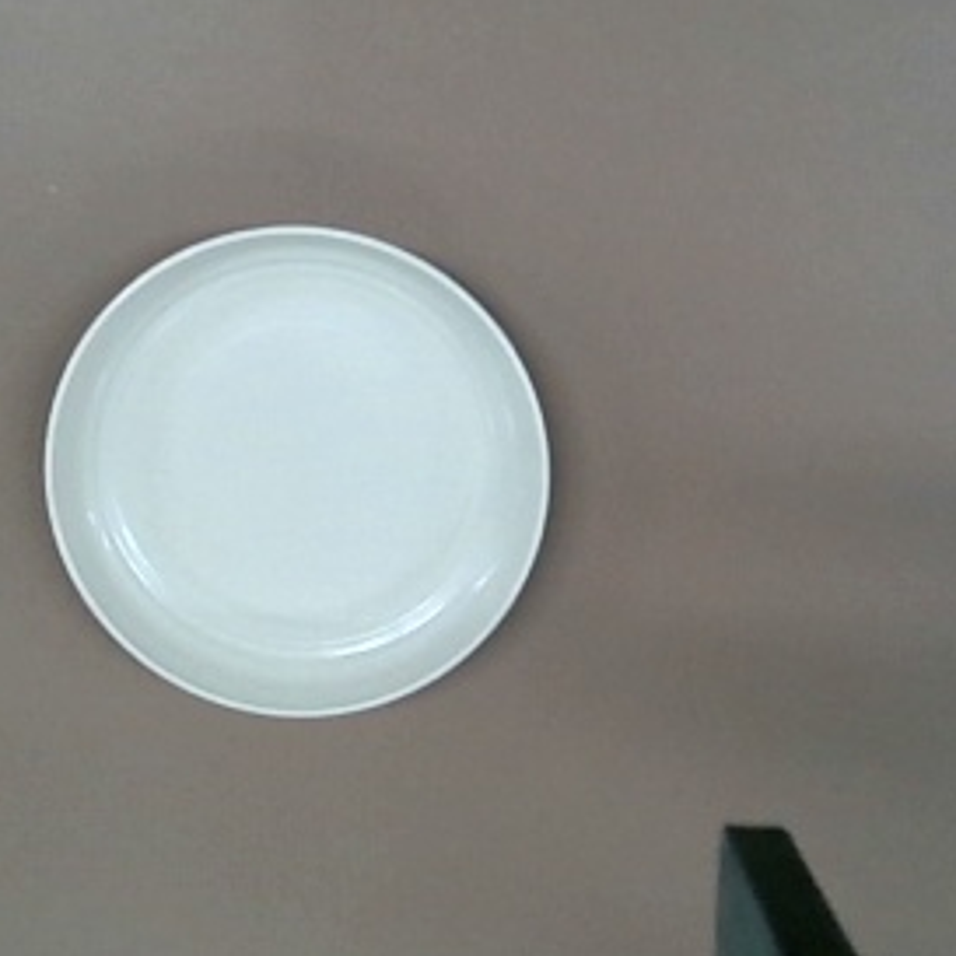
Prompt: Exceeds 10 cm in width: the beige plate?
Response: Yes

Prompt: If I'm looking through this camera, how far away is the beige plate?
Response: Approx. 55.3 cm

